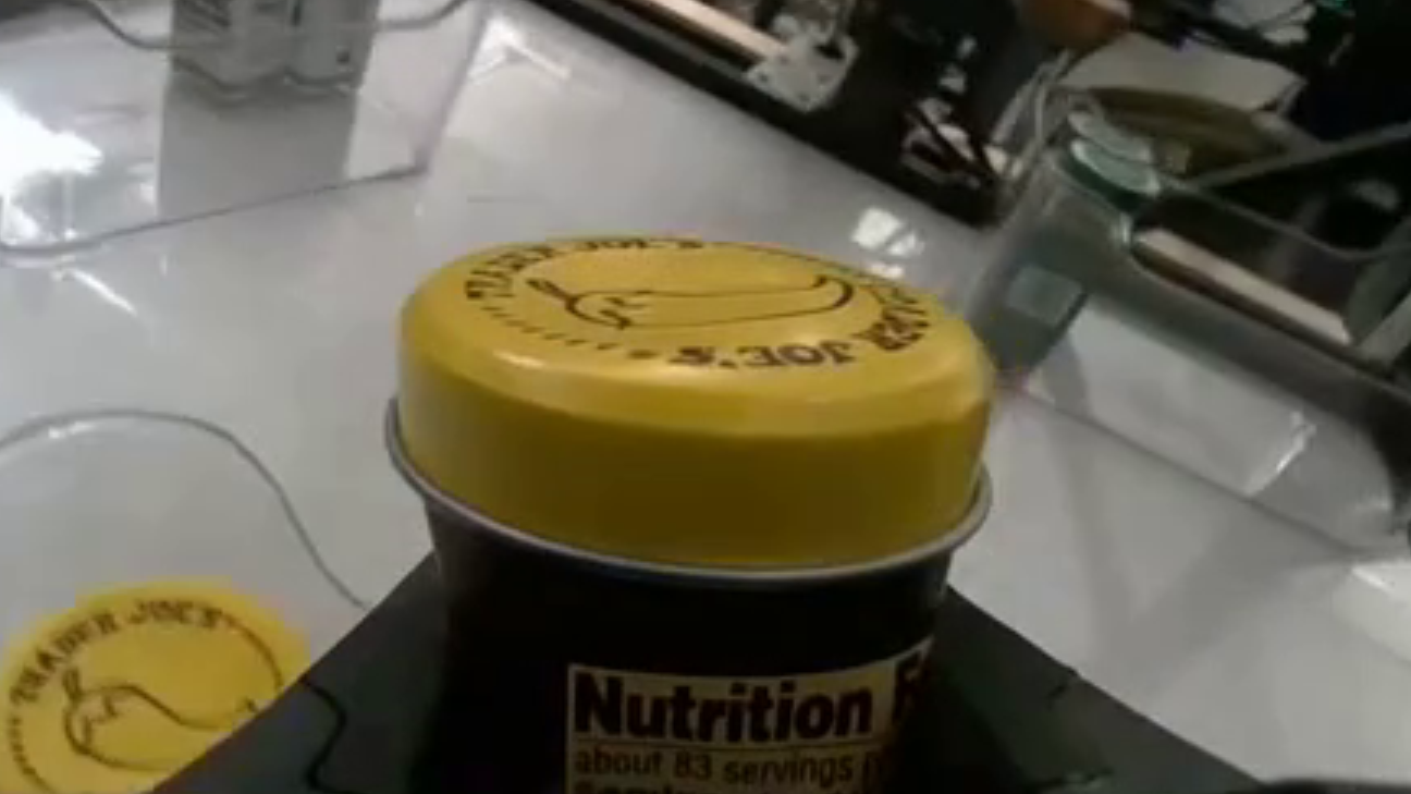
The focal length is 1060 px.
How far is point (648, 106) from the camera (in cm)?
69.3
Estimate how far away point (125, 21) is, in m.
0.546
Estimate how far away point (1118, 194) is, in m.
0.497
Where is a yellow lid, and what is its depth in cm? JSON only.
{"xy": [694, 406], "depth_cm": 6.4}
